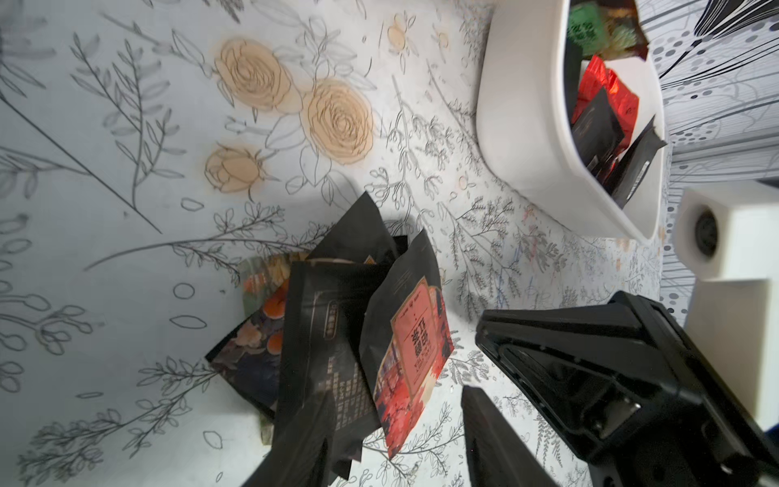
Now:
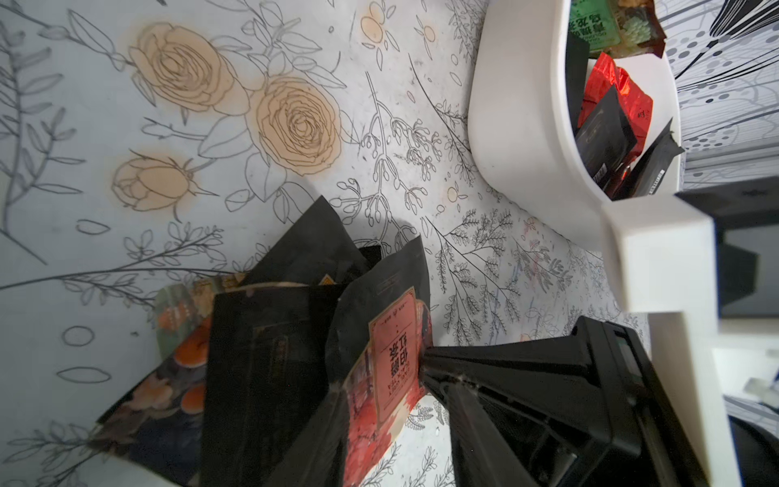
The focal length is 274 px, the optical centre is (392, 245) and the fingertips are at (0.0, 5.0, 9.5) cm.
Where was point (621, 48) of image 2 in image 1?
[610, 52]
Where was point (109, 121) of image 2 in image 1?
[202, 119]
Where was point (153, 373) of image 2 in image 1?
[248, 320]
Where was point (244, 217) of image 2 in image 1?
[300, 199]
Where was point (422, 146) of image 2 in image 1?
[438, 140]
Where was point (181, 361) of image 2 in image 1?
[267, 313]
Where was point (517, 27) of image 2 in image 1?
[520, 35]
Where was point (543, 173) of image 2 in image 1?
[543, 164]
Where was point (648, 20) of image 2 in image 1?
[634, 28]
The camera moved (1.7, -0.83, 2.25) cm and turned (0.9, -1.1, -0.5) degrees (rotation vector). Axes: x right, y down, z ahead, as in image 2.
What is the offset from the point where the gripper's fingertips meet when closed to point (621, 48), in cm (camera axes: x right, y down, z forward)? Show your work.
Same point in image 1: (610, 52)
Lens distortion: small
Without the rotation = (610, 52) rotated by (-0.9, 1.1, 0.5) degrees = (618, 57)
Parallax in y = 57 - 48 = 9 px, too small to triangulate
Estimated depth ≈ 19.6 cm
Right of the camera ≈ 16.4 cm
Down from the camera ≈ -13.2 cm
From the fingertips = (right, down, depth) - fingertips = (16.4, -13.2, 19.6) - (0.0, 5.0, 9.5) = (16.4, -18.2, 10.1) cm
Would the fingertips close on that exact spot? no
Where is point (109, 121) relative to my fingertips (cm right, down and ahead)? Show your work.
Same point in image 1: (202, 119)
Lens distortion: small
Without the rotation = (202, 119) rotated by (-0.9, 1.1, 0.5) degrees = (212, 124)
Parallax in x = 212 - 109 = 103 px
Pixels from centre = 212 - 392 = -180 px
Depth = (focal length * move right - pixels from centre * move ahead) / parallax = (274 * 1.7 - (-180) * 2.25) / 103 = (465.8 - (-405)) / 103 = 870.8 / 103 = 8.5 cm
Right of the camera ≈ -8.8 cm
Down from the camera ≈ -3.6 cm
From the fingertips = (right, down, depth) - fingertips = (-8.8, -3.6, 8.5) - (0.0, 5.0, 9.5) = (-8.8, -8.6, -1.0) cm
Would the fingertips close on that exact spot? no
